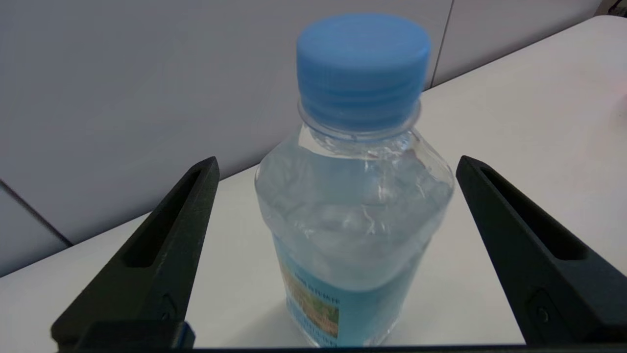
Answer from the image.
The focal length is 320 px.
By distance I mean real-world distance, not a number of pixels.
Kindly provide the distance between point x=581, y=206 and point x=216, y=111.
0.302 m
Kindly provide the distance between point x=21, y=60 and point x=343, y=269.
0.199 m
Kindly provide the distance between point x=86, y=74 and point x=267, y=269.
0.166 m
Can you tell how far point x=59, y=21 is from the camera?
0.164 m
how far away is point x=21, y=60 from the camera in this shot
0.166 m
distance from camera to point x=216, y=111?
0.248 m
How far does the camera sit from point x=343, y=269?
0.104 m
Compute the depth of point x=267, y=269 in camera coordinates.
0.225 m
